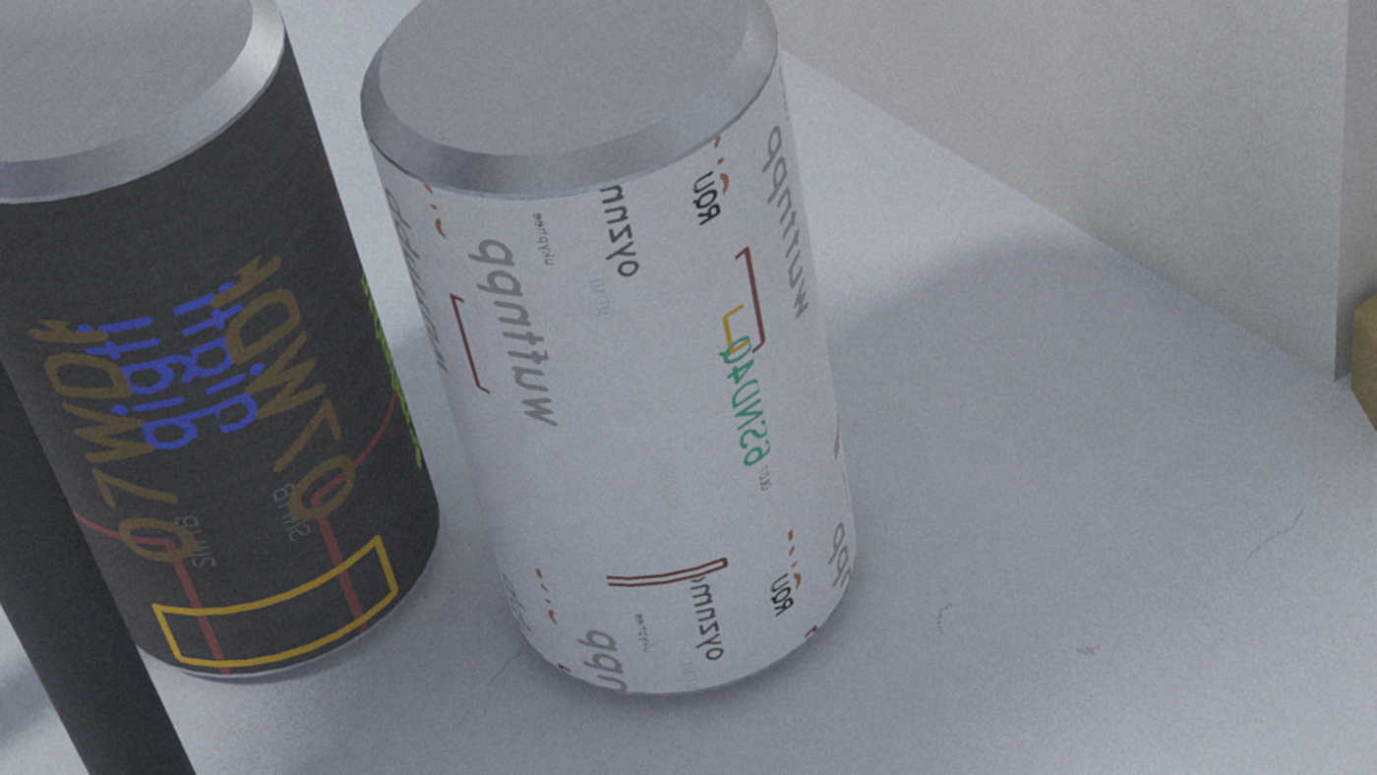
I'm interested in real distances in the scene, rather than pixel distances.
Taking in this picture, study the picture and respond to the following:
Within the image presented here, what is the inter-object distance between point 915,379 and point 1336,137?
0.326 feet

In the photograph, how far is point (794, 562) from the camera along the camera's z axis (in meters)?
0.411

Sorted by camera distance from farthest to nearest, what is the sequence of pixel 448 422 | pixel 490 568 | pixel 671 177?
pixel 448 422
pixel 490 568
pixel 671 177

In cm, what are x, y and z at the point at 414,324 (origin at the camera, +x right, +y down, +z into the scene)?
(-6.0, -1.4, 51.5)

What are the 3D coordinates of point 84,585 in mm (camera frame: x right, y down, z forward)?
(-92, 30, 359)

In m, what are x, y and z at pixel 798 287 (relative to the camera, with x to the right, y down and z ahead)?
(0.018, -0.016, 0.384)

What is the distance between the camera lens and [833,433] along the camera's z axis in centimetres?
41.3

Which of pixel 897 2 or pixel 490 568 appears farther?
pixel 897 2

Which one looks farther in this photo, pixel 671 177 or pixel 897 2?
pixel 897 2

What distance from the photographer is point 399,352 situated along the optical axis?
0.508m

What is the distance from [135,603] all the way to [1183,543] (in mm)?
192

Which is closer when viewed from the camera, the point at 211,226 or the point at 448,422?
the point at 211,226

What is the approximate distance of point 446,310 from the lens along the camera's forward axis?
0.373m

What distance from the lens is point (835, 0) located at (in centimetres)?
53.7

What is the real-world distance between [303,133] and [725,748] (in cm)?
12.9

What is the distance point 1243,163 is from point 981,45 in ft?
0.243

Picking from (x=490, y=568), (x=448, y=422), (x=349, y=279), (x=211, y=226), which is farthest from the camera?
(x=448, y=422)

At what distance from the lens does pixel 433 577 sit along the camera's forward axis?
45.7 centimetres

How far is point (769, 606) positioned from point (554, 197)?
0.328ft

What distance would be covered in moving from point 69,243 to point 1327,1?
21.3 cm

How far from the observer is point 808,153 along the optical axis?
53.7cm

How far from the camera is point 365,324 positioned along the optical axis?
0.420 metres

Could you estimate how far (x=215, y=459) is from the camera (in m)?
0.403
